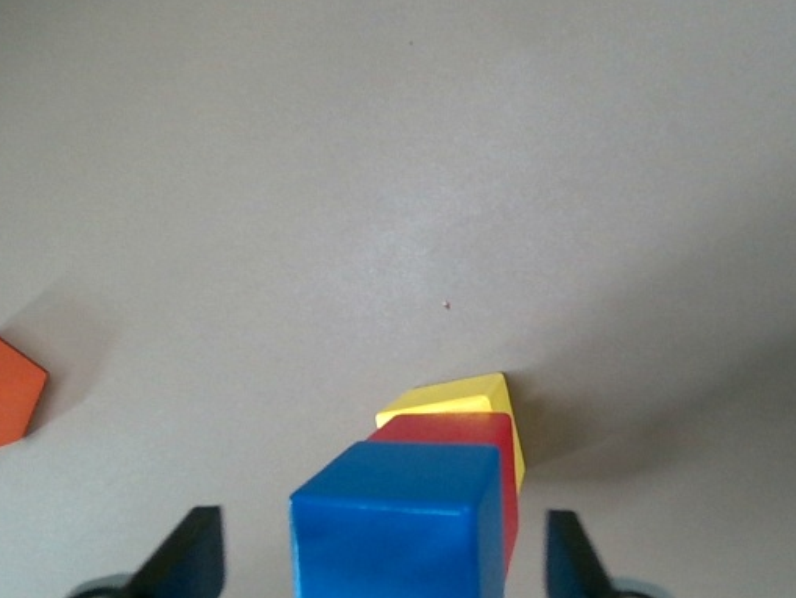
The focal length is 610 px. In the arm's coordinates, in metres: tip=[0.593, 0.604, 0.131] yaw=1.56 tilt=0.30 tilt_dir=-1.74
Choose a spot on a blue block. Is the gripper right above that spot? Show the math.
Blue block: pixel (398, 526)
Going straight down, the gripper lands at: (391, 531)
Gap right in the image: about 0.007 m
Gap up in the image: about 0.008 m
Image right, in the arm's axes = (cos(yaw), sin(yaw)) = (cos(1.56), sin(1.56)) = (0.011, 1.000)
Image up, in the arm's axes = (-sin(yaw), cos(yaw)) = (-1.000, 0.011)
Move = gap right * image right + gap up * image up = 0.007 * (0.011, 1.000) + 0.008 * (-1.000, 0.011) = (-0.008, 0.007) m
Goal = tip + move = (0.593, 0.604) + (-0.008, 0.007) = (0.585, 0.611) m
Length of the move = sqrt((-0.008)^2 + 0.007^2) = 0.011 m
Lined up (within 0.02 m)? 0.011 < 0.02, so yes
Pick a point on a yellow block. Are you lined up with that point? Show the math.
Yellow block: pixel (480, 393)
Going straight down, the gripper lands at: (391, 531)
Gap right in the image: about 0.006 m
Gap up in the image: about 0.020 m
Image right, in the arm's axes = (cos(yaw), sin(yaw)) = (cos(1.56), sin(1.56)) = (0.011, 1.000)
Image up, in the arm's axes = (-sin(yaw), cos(yaw)) = (-1.000, 0.011)
Move = gap right * image right + gap up * image up = 0.006 * (0.011, 1.000) + 0.020 * (-1.000, 0.011) = (-0.020, 0.006) m
Goal = tip + move = (0.593, 0.604) + (-0.020, 0.006) = (0.573, 0.610) m
Length of the move = sqrt((-0.020)^2 + 0.006^2) = 0.021 m
Lined up (within 0.02 m)? 0.021 >= 0.02, so no
